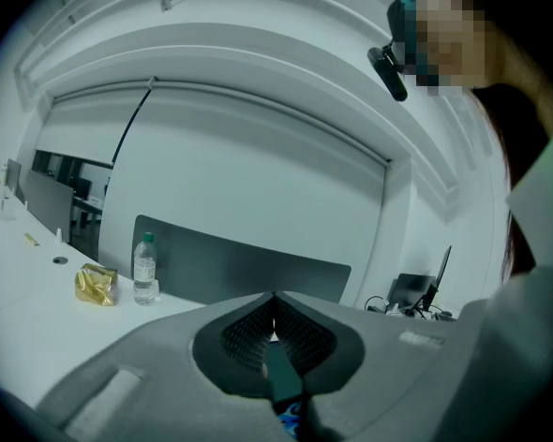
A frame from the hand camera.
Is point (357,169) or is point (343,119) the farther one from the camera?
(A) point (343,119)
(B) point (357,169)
B
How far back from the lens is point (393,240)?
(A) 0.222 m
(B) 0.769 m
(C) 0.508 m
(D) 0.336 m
B
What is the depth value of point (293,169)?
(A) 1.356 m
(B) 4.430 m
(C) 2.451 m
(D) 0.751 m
D
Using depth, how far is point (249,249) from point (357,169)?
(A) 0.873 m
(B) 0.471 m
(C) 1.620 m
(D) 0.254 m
A
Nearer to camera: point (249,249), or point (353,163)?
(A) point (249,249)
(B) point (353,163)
A
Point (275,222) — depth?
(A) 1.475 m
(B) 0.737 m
B
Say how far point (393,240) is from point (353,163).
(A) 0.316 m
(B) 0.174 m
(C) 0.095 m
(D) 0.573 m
D
